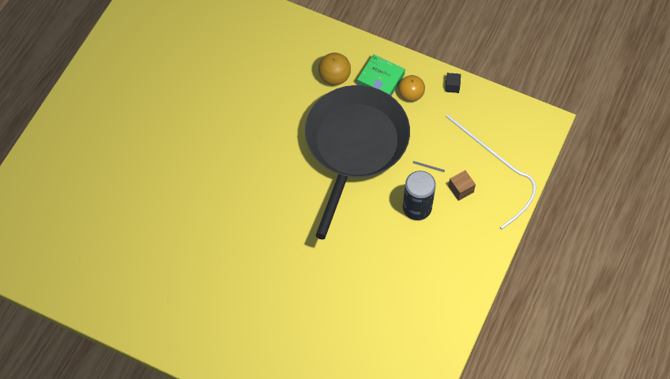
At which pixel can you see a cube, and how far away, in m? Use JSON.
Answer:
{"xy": [453, 83], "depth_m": 2.782}

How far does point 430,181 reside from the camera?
101.19 inches

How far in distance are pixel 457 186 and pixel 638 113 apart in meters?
1.081

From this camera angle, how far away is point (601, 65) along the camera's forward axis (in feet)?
11.763

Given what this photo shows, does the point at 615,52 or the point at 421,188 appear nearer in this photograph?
the point at 421,188

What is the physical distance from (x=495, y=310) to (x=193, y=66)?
1.068 meters

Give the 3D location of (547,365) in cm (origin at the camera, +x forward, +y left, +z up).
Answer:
(317.1, -56.5, -46.9)

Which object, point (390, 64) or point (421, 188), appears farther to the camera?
point (390, 64)

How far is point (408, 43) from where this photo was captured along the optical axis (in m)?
3.621

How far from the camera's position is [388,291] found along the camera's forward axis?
101.91 inches

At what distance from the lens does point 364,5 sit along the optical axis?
12.081 feet

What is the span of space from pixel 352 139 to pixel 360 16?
1003 millimetres

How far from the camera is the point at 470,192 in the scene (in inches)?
105.53

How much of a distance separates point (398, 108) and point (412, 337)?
0.542 meters

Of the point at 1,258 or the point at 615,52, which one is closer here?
the point at 1,258

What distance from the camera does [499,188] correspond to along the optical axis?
269.9 cm

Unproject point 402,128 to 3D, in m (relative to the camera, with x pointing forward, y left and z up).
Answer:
(2.739, -0.155, 0.140)

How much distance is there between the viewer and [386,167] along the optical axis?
267.9cm
